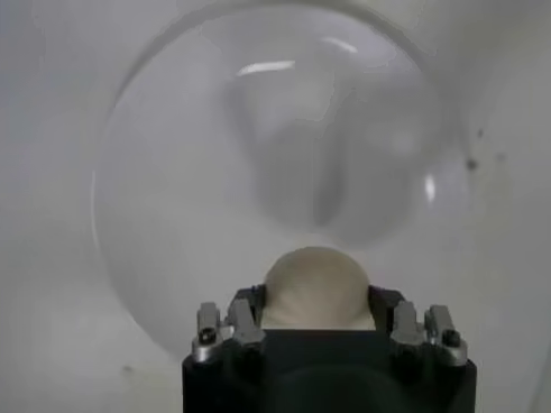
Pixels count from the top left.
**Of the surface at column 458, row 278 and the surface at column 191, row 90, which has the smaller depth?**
The surface at column 191, row 90.

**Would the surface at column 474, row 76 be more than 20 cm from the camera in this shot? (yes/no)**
Yes.

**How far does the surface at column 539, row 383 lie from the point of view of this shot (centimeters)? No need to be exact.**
38 cm.

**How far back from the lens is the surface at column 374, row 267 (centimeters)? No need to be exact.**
34 cm.

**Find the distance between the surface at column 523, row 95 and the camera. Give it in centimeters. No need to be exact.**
33 cm.

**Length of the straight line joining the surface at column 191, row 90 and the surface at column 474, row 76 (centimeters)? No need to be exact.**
25 cm.

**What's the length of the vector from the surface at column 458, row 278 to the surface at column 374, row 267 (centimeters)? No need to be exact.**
9 cm.

